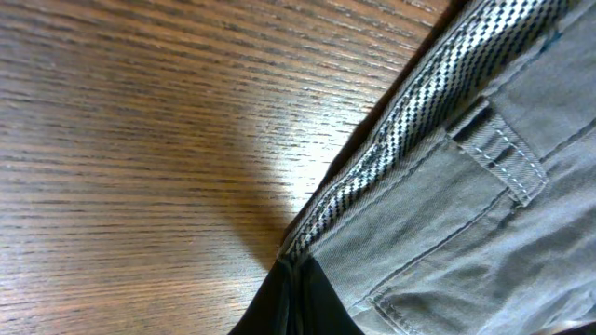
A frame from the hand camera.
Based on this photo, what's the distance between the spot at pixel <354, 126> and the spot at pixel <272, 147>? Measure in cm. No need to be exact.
Best guess: 2cm.
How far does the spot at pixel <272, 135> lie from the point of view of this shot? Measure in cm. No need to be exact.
Roughly 7cm from the viewpoint.
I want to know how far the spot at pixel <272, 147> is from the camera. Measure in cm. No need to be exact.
The spot at pixel <272, 147> sits about 7cm away.
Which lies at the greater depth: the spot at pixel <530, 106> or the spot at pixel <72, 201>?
The spot at pixel <530, 106> is farther.
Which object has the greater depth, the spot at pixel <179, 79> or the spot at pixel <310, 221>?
The spot at pixel <310, 221> is more distant.
